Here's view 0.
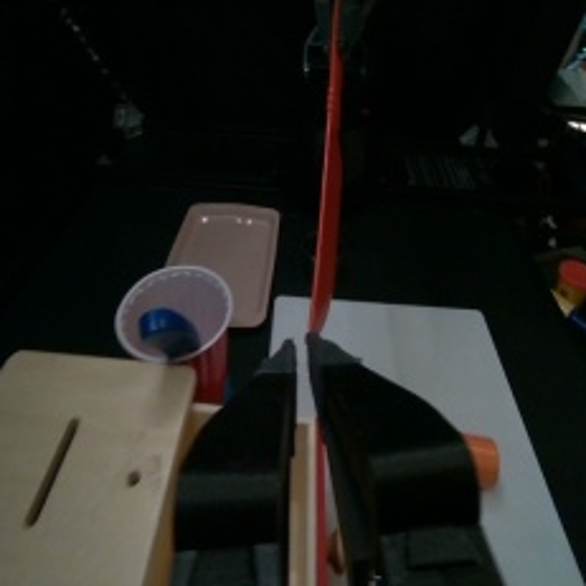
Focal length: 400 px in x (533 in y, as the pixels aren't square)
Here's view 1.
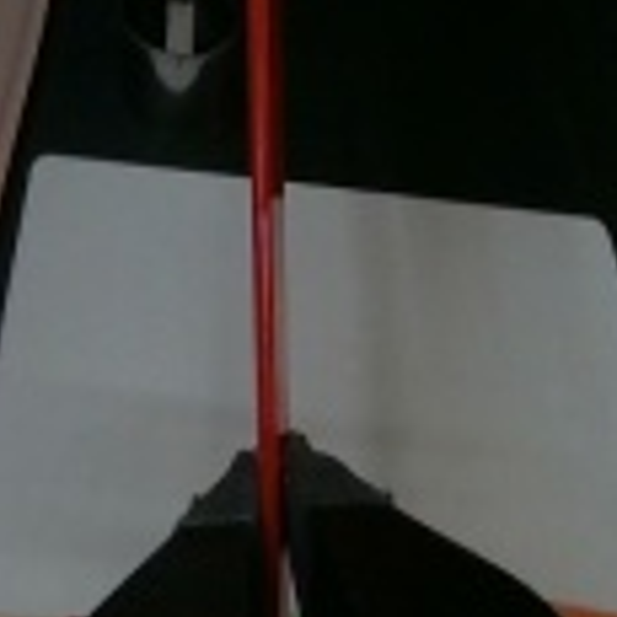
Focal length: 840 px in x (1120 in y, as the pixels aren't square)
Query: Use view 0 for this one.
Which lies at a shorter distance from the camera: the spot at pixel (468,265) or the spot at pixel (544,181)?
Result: The spot at pixel (468,265).
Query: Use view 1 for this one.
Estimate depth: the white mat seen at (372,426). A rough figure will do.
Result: About 366 millimetres.
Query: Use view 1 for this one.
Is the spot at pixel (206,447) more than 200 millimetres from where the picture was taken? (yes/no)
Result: Yes.
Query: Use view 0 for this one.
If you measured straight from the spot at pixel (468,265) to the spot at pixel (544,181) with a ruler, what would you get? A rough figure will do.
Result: About 308 millimetres.
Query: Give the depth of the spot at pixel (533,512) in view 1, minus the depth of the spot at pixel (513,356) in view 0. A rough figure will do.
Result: -163 millimetres.
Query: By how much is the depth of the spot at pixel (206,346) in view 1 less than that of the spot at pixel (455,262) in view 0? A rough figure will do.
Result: 267 millimetres.
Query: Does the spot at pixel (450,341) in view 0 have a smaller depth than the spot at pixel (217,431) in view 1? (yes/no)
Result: No.
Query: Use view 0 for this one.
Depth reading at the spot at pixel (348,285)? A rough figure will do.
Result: About 599 millimetres.
